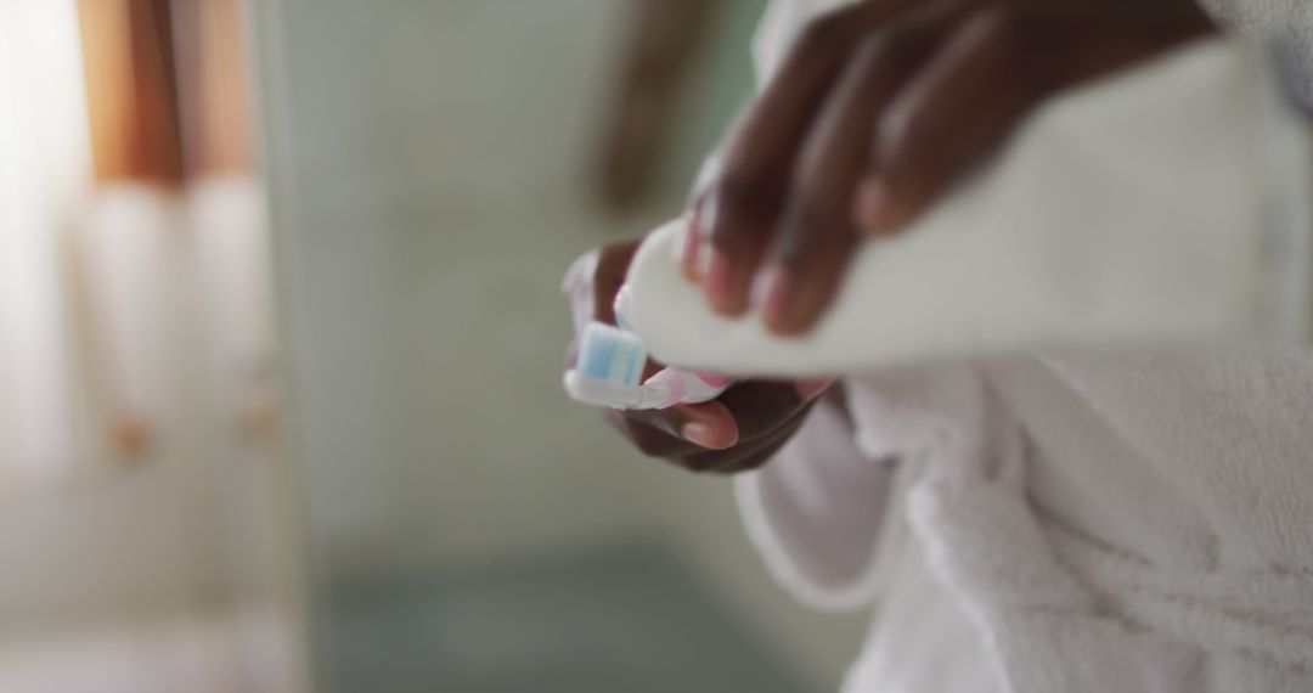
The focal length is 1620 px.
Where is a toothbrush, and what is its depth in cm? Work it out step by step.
Pixel: (625, 370)
Edges: (579, 353), (715, 398)
Size in pixels = √((715 - 579)² + (398 - 353)²) = 143 px
Physical size ≈ 5.5 cm
Depth = focal length × physical size / size in pixels = 1620 × 5.5 / 143 = 62.3 cm
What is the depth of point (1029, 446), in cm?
77.5
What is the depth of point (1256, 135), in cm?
45.3
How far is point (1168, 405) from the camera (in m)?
0.687
